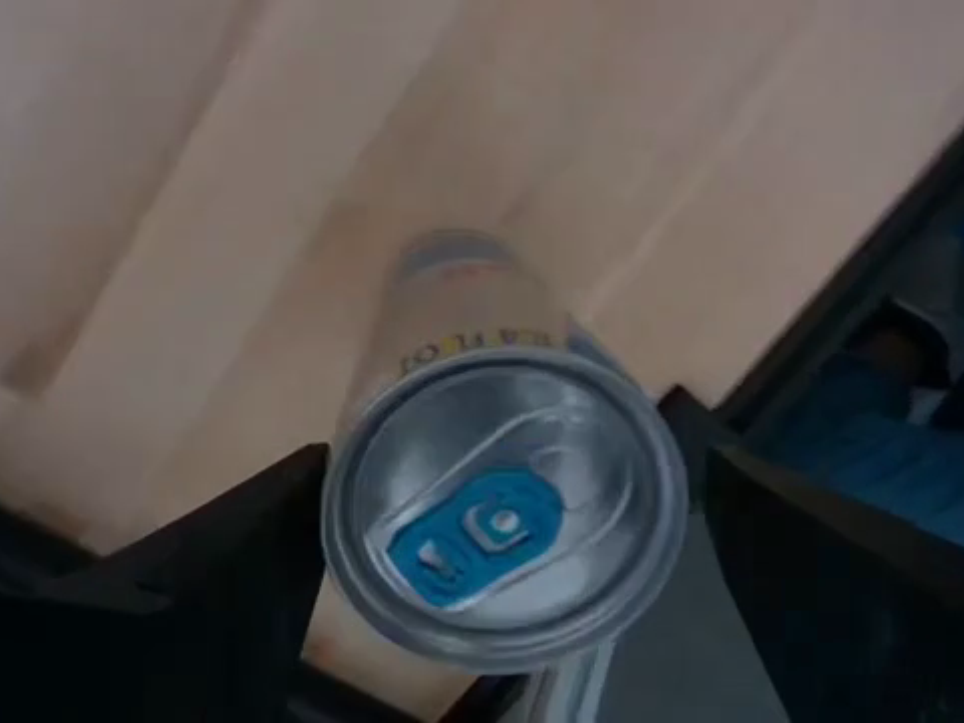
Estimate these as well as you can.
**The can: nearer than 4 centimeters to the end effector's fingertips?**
Yes.

